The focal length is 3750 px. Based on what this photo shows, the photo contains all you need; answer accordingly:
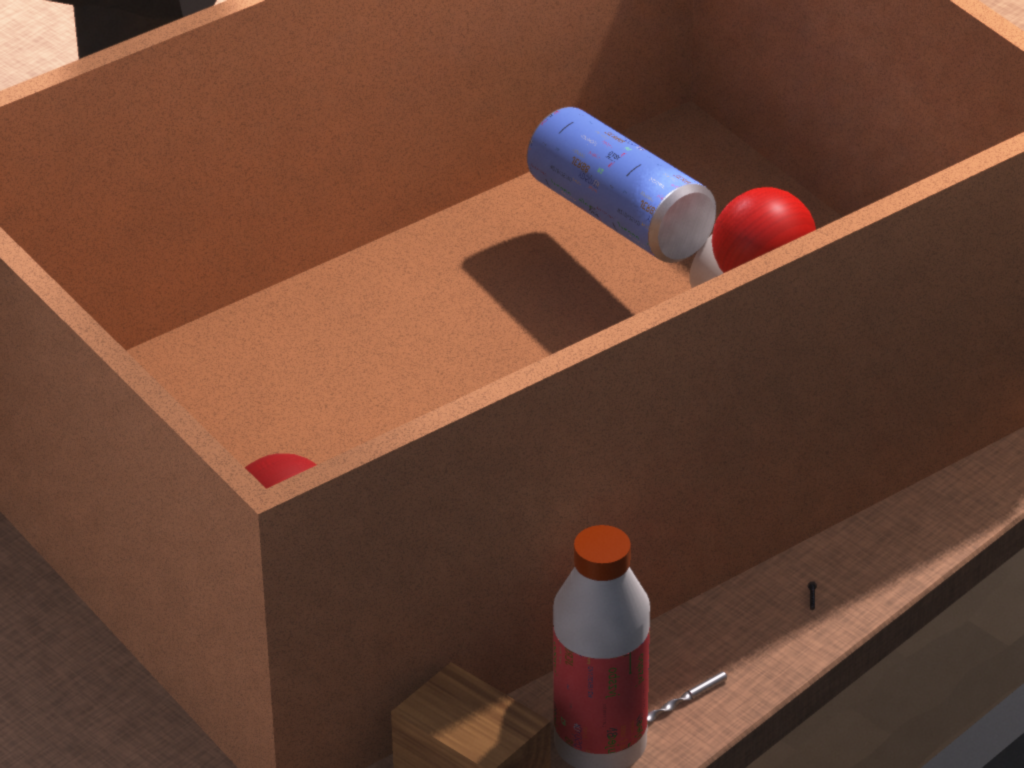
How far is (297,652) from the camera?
6.522 feet

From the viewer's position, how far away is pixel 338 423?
2.296 metres

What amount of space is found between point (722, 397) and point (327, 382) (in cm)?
32.9

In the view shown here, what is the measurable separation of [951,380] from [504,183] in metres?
0.394

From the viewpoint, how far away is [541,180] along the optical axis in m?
2.386

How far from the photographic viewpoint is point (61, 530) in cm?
216.5

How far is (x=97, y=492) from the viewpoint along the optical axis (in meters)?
2.091

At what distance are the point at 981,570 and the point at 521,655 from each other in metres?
0.299

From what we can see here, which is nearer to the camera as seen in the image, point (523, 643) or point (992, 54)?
point (523, 643)

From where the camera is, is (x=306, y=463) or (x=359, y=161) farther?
(x=359, y=161)

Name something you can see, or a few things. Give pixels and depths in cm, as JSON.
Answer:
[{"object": "can", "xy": [621, 184], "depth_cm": 231.8}]

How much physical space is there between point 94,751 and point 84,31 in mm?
548

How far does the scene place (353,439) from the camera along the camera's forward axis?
228.4cm

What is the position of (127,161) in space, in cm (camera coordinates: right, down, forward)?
(-23.2, -13.4, 226.6)

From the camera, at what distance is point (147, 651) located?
212.5 cm

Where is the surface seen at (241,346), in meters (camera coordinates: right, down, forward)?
(-0.170, -0.024, 2.353)

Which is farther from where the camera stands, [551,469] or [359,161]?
[359,161]

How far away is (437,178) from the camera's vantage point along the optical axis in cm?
243.9
